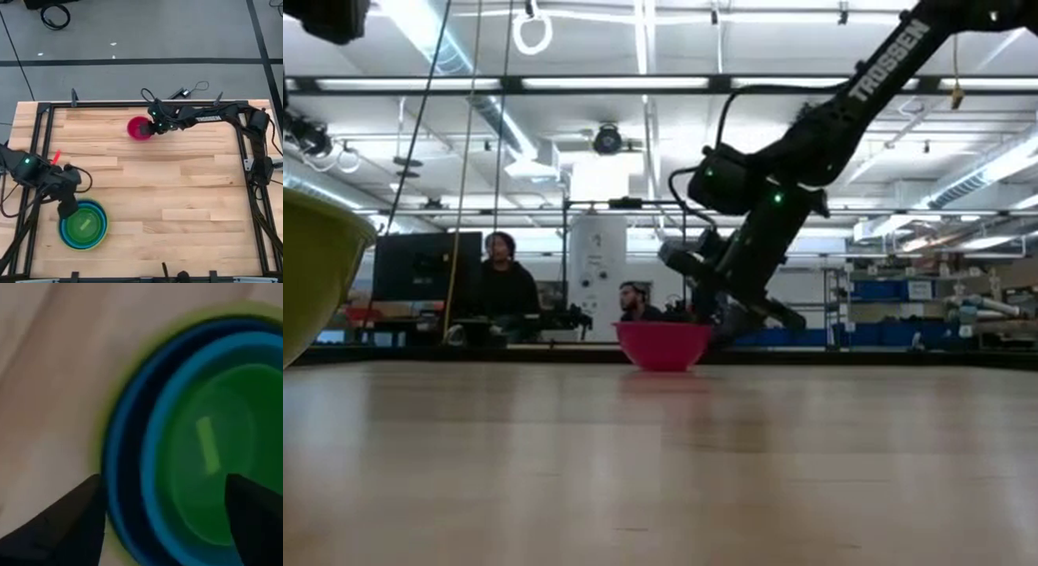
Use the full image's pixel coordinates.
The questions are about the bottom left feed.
Ranking the light blue bowl at (155, 438) and the point at (239, 491) by distance from the camera, which comes out farther? Tell me briefly. The light blue bowl at (155, 438), by depth.
Estimate the camera's range to the point at (22, 424). No need to be exact. Tell me briefly. The camera is 9 inches from the point at (22, 424).
the depth at the point at (47, 309)? No need to be exact. Tell me briefly. The camera is 9 inches from the point at (47, 309).
Depth to the point at (93, 302), please. No need to be exact. Tell me briefly. About 9 inches from the camera.
hey which is further back, the point at (32, 457) or the point at (208, 333)
Tell me briefly. The point at (32, 457) is more distant.
If you measured straight from the light blue bowl at (155, 438) to the point at (239, 491) with a ruler, what would you get? No need to be exact. Tell me briefly. It comes to 3 inches.
What distance is the point at (207, 315) from the camera at? No need to be exact. Tell me briefly. 7 inches.
